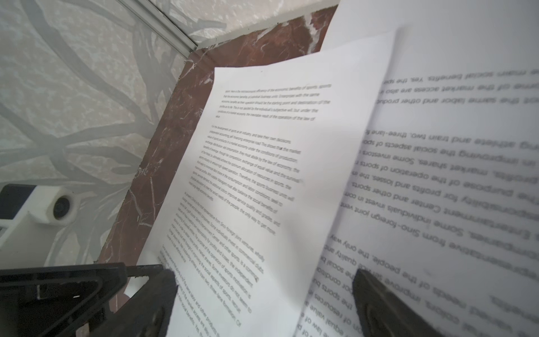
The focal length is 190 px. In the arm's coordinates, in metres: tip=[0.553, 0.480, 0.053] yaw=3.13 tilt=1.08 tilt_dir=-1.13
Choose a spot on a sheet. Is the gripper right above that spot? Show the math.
Sheet: at (238, 234)
Going straight down, the gripper lands at: (295, 276)
Offset right in the image ≈ -0.051 m
Offset up in the image ≈ 0.028 m
Image right, in the arm's axes = (cos(yaw), sin(yaw)) = (cos(3.13), sin(3.13)) = (-1.000, 0.012)
Image up, in the arm's axes = (-sin(yaw), cos(yaw)) = (-0.012, -1.000)
Move = offset right × image right + offset up × image up = -0.051 × (-1.000, 0.012) + 0.028 × (-0.012, -1.000) = (0.051, -0.029) m
Goal = tip + move = (0.553, 0.480) + (0.051, -0.029) = (0.604, 0.451) m
Distance to move = √(0.051² + (-0.029)²) = 0.059 m
Lined up (within 0.02 m)? 0.059 ≥ 0.02, so no
